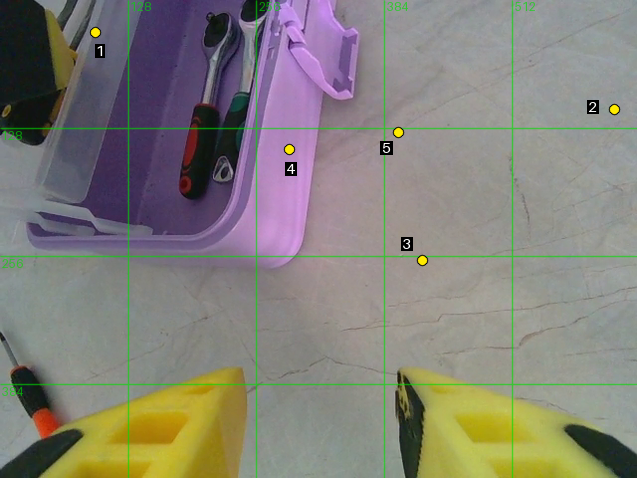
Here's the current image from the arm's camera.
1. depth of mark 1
0.206 m
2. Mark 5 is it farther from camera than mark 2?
yes
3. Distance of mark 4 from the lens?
0.196 m
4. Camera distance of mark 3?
0.194 m
